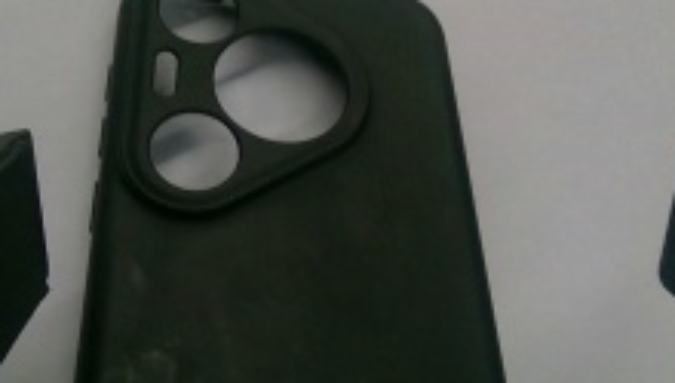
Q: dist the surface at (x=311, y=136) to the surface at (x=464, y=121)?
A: about 4.1 cm
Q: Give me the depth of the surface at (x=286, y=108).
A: about 15.3 cm
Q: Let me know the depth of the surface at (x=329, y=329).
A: about 12.4 cm
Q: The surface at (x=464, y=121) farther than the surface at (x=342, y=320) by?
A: about 4.1 cm
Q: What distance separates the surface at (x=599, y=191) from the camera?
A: about 16.7 cm
